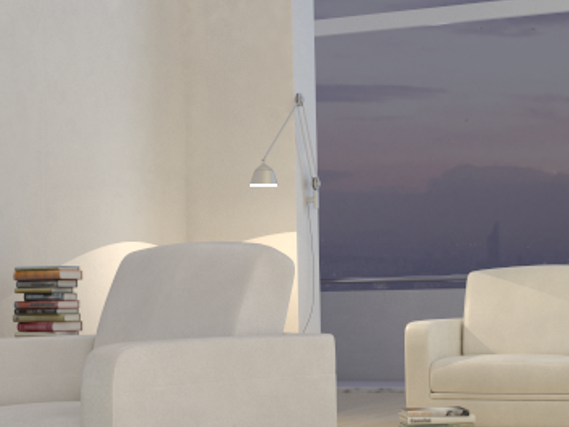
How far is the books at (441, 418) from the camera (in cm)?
679.1
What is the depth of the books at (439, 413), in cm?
679.3
